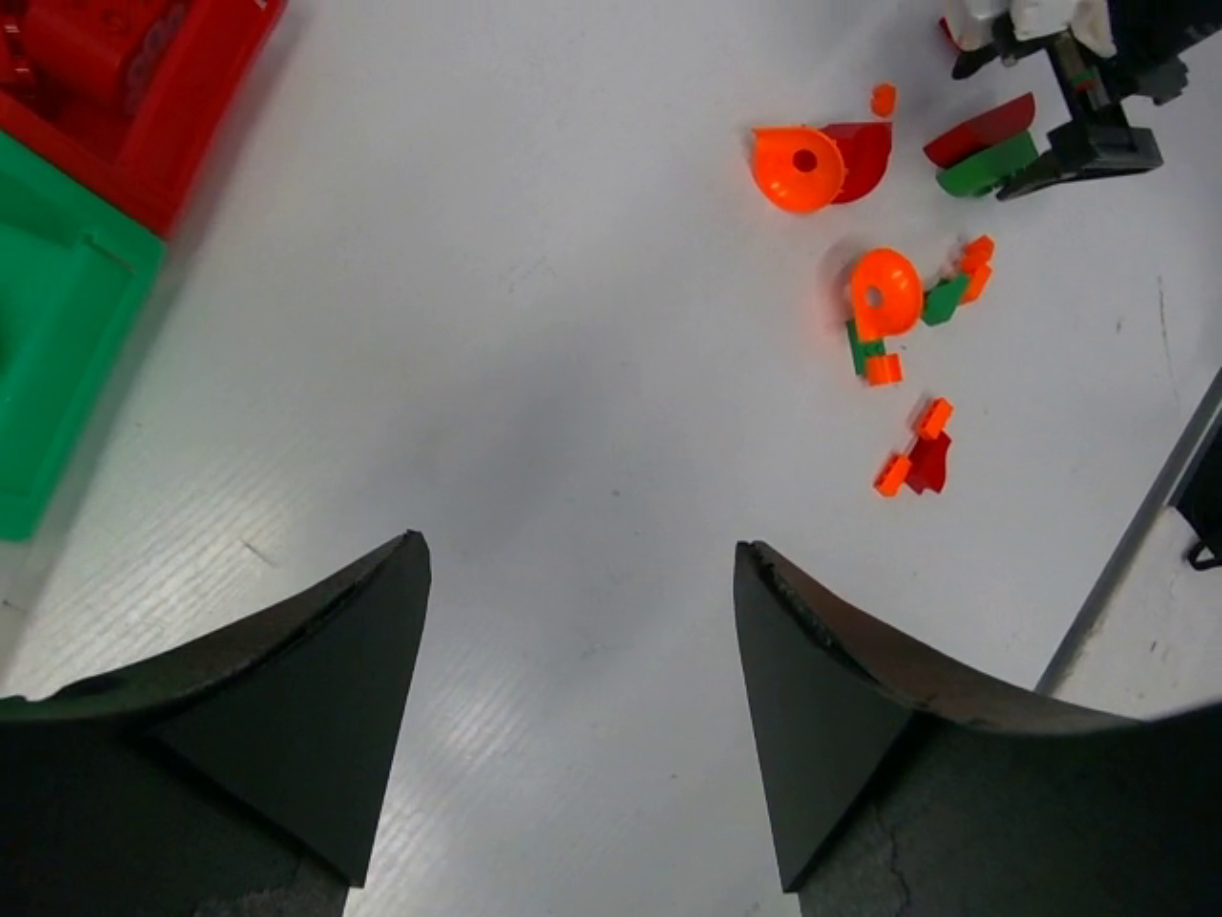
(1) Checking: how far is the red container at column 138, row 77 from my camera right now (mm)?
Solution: The camera is separated from the red container at column 138, row 77 by 280 mm.
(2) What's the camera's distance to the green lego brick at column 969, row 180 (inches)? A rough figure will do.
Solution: The green lego brick at column 969, row 180 has a depth from the camera of 17 in.
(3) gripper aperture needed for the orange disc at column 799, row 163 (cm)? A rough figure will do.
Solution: The real-world width of the orange disc at column 799, row 163 is close to 5 cm.
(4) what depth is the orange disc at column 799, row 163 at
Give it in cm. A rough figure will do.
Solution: The range from the camera to the orange disc at column 799, row 163 is 40 cm.
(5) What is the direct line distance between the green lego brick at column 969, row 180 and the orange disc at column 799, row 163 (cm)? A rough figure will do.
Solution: The green lego brick at column 969, row 180 and the orange disc at column 799, row 163 sit about 12 cm from each other.
